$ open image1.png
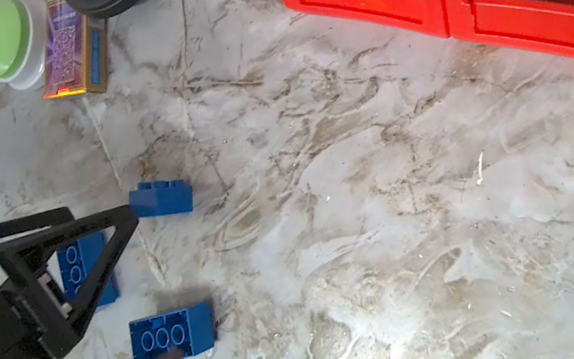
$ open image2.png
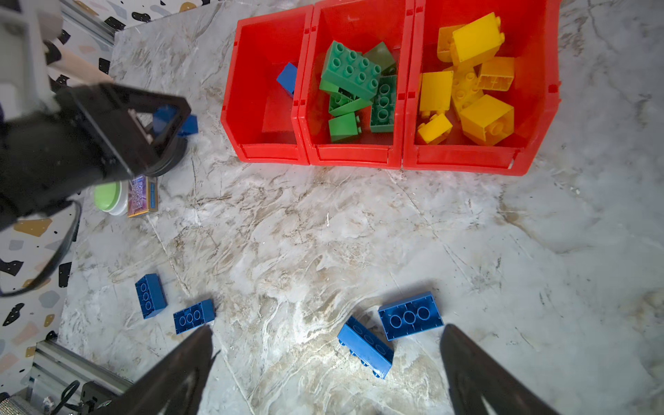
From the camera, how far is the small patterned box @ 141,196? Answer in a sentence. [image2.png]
I'd estimate 448 mm.
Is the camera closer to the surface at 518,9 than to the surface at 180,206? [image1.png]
yes
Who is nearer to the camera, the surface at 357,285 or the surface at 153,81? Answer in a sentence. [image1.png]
The closer one is the surface at 357,285.
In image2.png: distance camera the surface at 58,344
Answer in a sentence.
I'd estimate 515 mm.
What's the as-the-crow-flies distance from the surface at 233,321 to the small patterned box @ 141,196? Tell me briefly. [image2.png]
Just about 293 mm.
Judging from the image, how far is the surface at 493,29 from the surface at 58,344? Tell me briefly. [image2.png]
931 mm or so.
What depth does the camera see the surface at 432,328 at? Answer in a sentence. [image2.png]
I'd estimate 252 mm.
